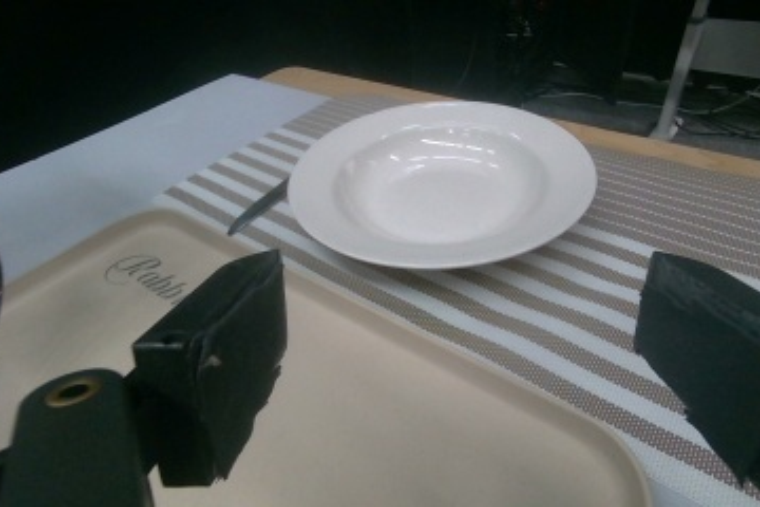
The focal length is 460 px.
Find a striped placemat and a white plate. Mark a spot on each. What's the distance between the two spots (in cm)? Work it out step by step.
Striped placemat: pixel (535, 311), depth ≈ 26.5 cm
White plate: pixel (440, 184), depth ≈ 35.9 cm
Difference across the image ≈ 10.0 cm
Depth difference = 35.9 − 26.5 = 9.4 cm
Total distance = √(difference across the image² + depth difference²) = √(10.0² + 9.4²) = 13.7 cm
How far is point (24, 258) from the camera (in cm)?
34.1
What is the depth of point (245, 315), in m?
0.072
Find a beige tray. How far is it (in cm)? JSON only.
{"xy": [395, 427], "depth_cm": 21.6}
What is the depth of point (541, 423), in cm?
21.1
